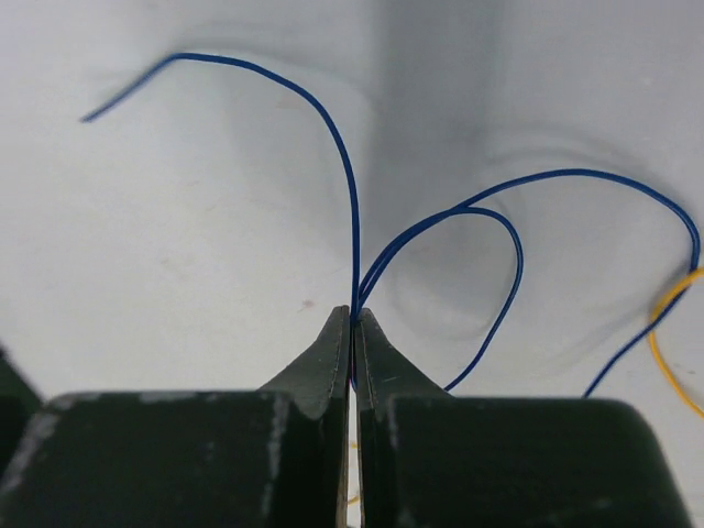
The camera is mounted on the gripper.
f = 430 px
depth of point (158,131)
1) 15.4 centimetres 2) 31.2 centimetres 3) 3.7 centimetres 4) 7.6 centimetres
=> 1)
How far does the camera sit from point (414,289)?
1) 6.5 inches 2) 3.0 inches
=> 1)
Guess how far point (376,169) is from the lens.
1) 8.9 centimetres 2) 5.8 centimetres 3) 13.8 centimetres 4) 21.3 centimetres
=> 3)
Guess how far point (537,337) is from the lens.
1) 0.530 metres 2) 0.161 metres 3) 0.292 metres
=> 2)
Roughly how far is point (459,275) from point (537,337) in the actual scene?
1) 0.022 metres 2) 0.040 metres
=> 2)
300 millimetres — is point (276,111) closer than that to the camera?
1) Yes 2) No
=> 1)
